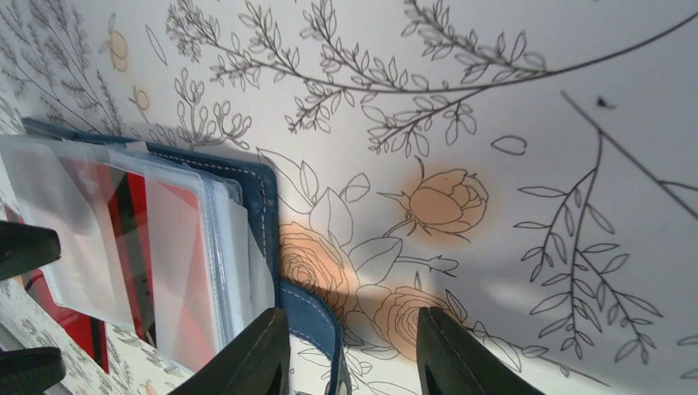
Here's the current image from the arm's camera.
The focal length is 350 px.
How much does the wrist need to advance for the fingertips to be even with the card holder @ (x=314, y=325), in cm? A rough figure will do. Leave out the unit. 2
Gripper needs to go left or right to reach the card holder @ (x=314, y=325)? left
